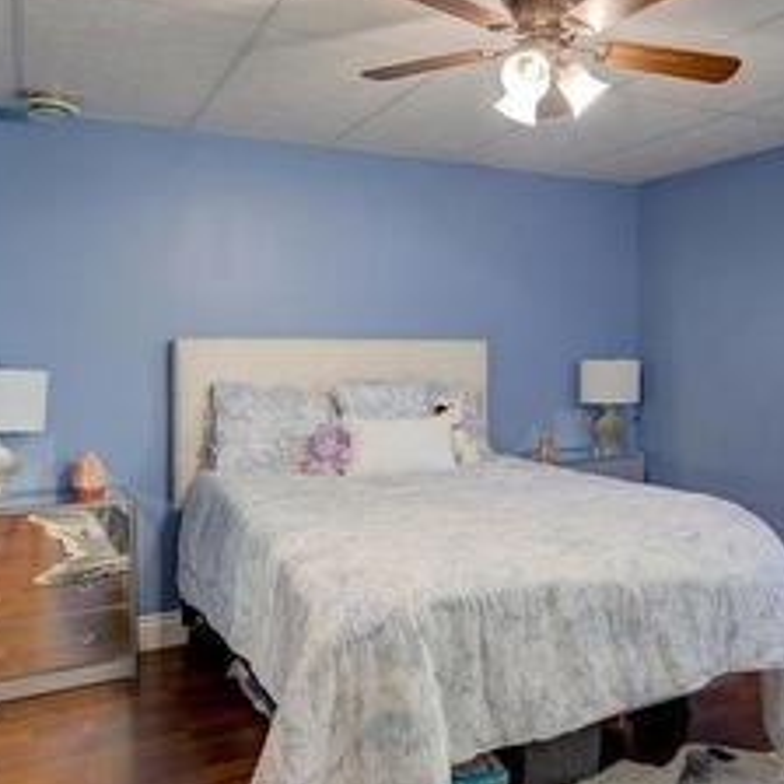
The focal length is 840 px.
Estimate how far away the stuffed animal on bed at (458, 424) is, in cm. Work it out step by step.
Endpoints: (444, 394), (477, 462)
True size ≈ 35.8 cm
Size in the image = √((477 - 444)² + (462 - 394)²) = 76 px
Depth = focal length · true size / size in the image = 840 · 35.8 / 76 = 395.7 cm
